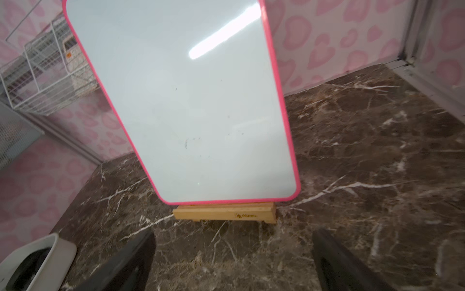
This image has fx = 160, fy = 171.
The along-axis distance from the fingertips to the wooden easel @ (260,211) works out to 11.2 cm.
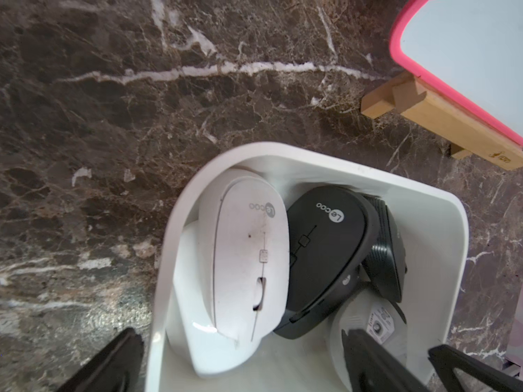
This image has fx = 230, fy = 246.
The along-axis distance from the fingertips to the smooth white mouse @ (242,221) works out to 4.2 cm.
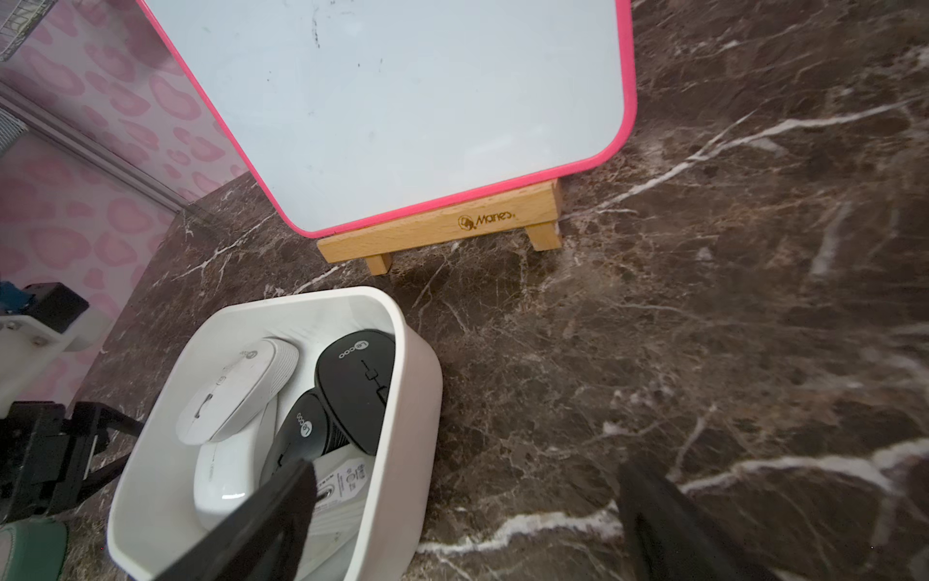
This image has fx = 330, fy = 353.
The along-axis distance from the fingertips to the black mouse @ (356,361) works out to 10.9 cm.
